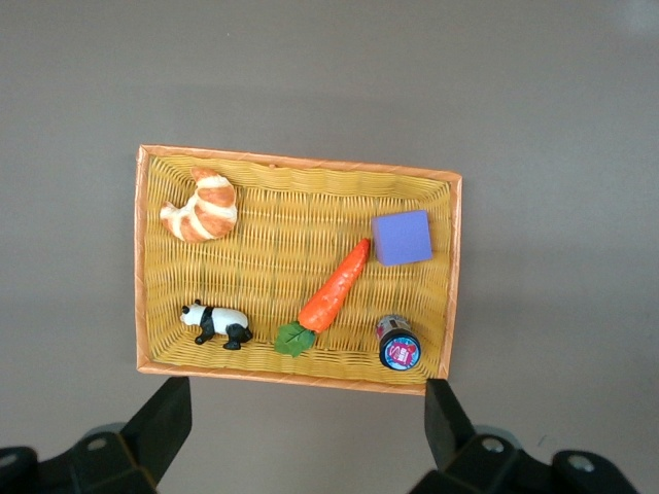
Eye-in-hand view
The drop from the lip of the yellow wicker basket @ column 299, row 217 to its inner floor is 6.4 centimetres.
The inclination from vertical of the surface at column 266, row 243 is 89 deg.
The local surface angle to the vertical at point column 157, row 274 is 24 deg.
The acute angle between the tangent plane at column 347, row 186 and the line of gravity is 25 deg.
